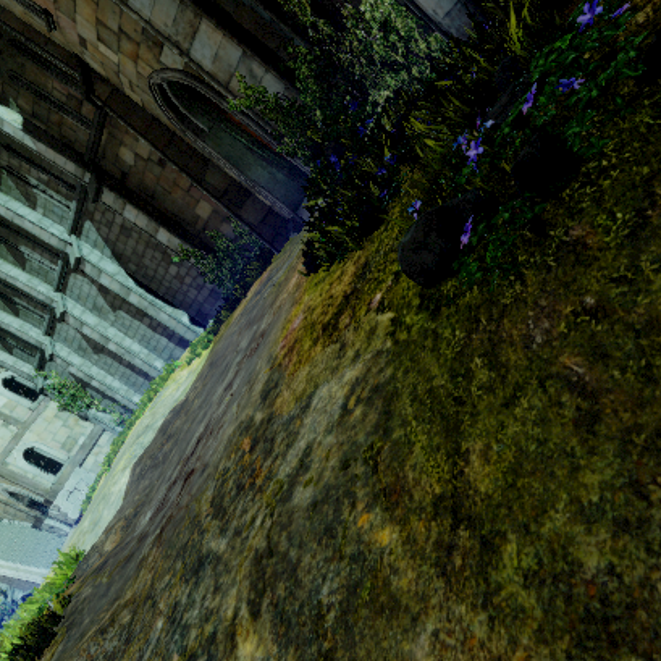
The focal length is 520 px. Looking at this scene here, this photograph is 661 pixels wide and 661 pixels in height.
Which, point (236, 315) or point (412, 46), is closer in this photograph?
point (412, 46)

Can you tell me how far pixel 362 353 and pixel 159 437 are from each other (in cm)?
894

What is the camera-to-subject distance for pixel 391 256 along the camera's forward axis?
341 centimetres

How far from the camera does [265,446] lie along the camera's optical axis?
141 inches

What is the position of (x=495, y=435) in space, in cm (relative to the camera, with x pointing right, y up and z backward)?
(53, -34, -168)

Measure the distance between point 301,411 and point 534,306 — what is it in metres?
1.84

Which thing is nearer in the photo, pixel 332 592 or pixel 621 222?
pixel 621 222

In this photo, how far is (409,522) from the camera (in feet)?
5.98

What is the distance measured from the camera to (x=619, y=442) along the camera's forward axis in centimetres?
133

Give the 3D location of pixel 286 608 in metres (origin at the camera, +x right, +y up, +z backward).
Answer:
(-0.18, -1.16, -2.21)

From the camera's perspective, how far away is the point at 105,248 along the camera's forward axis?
17.7 meters

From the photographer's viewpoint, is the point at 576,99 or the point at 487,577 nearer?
the point at 487,577

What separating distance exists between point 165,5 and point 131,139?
7.02 meters

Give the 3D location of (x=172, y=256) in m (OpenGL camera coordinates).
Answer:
(-4.70, 2.23, -15.39)

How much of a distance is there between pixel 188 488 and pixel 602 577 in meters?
4.70

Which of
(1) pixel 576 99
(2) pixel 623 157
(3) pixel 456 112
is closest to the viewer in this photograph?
(2) pixel 623 157

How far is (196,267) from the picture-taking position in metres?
16.1

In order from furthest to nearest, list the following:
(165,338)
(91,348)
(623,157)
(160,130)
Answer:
(91,348), (165,338), (160,130), (623,157)

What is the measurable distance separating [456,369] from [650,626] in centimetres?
104

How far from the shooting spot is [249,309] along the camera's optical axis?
35.4ft

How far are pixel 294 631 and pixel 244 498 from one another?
1321 millimetres

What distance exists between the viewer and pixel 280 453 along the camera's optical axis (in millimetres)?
3197

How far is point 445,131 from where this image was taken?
3.42 meters
